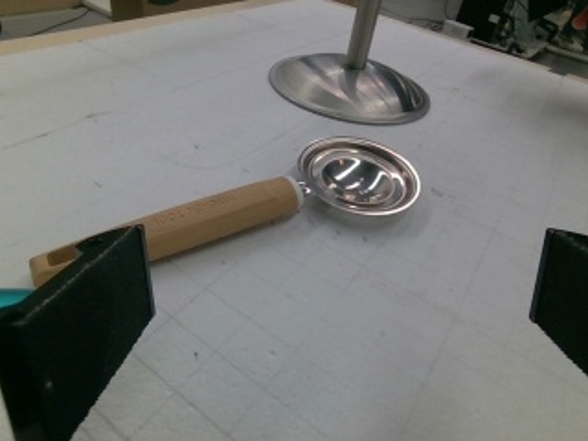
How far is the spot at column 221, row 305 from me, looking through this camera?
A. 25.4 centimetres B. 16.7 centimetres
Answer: B
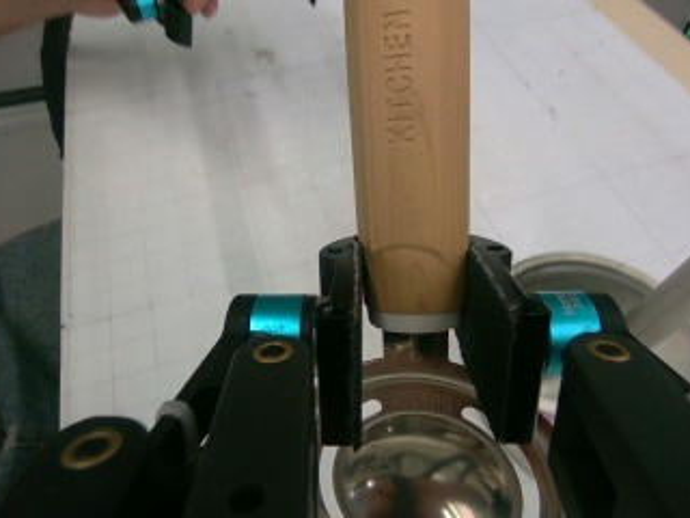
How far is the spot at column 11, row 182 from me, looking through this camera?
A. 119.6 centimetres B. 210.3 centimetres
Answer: A
